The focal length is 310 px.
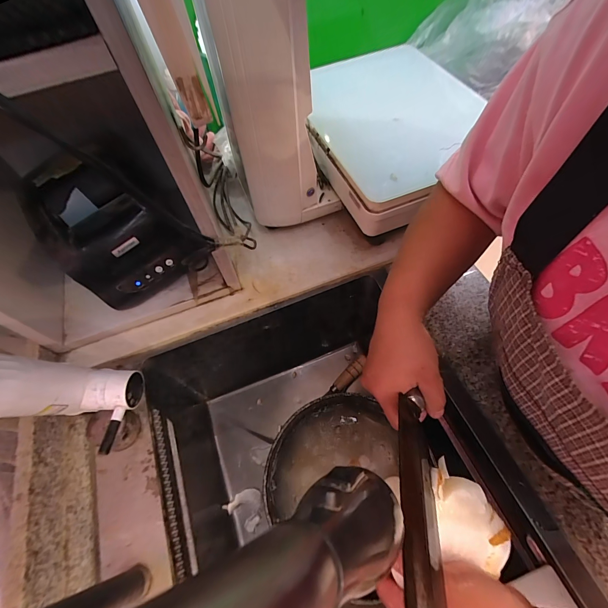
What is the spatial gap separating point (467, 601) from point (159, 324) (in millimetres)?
441

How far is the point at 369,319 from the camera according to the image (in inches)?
24.22

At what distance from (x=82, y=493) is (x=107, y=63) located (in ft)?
1.430

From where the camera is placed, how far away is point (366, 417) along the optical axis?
1.585 ft

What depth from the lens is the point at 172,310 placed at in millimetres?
462

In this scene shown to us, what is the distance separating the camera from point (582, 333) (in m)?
0.205

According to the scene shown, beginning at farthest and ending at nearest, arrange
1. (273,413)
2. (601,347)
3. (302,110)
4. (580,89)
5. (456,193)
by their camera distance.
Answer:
1. (273,413)
2. (302,110)
3. (456,193)
4. (601,347)
5. (580,89)

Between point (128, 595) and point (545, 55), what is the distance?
53.6cm

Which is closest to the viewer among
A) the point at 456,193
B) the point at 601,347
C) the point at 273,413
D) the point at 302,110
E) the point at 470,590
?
the point at 601,347

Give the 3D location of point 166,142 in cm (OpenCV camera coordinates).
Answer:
(-12.0, -14.1, 27.3)

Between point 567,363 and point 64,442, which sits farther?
point 64,442

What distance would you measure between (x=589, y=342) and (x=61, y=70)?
1.280ft

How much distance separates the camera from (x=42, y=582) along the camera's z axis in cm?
30.8

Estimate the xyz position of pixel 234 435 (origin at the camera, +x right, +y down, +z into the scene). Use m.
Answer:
(-0.140, 0.265, 0.633)

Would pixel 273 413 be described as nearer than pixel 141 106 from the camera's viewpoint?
No

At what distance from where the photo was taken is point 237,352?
0.547 meters

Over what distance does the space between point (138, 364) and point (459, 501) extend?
41.7 cm

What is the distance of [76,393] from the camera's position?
0.322 meters

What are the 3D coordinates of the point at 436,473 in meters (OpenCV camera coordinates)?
(0.117, 0.150, 0.277)

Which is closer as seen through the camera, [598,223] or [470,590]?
[598,223]

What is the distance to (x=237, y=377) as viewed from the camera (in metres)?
0.625

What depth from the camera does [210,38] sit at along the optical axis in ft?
1.094

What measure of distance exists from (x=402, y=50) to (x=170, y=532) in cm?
87.6
